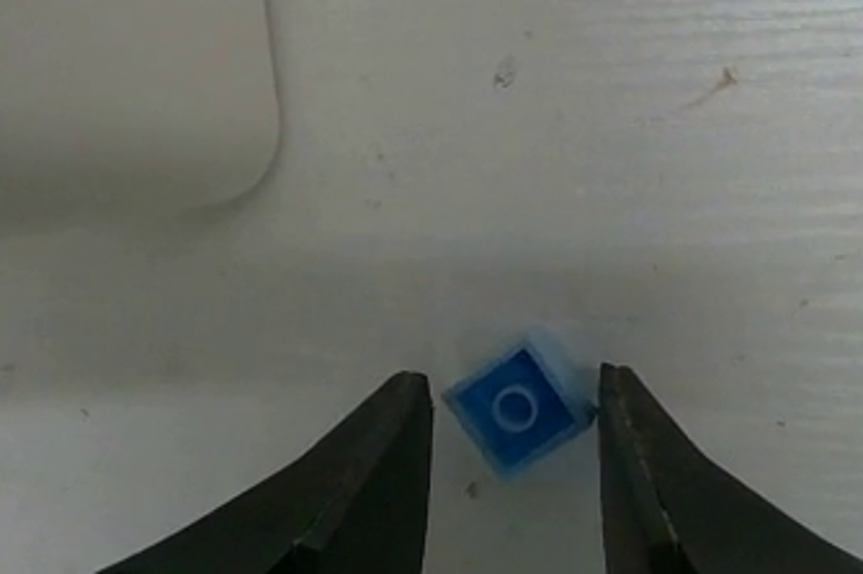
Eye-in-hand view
**What's the z-distance of the blue lego seen at [524, 402] from the camera?
1. 3.4 centimetres
2. 9.3 centimetres
3. 5.6 centimetres
4. 15.4 centimetres**
4. 15.4 centimetres

**Estimate the blue lego seen at [524, 402]'s real width, not how big it looks in the image.**
1.8 centimetres.

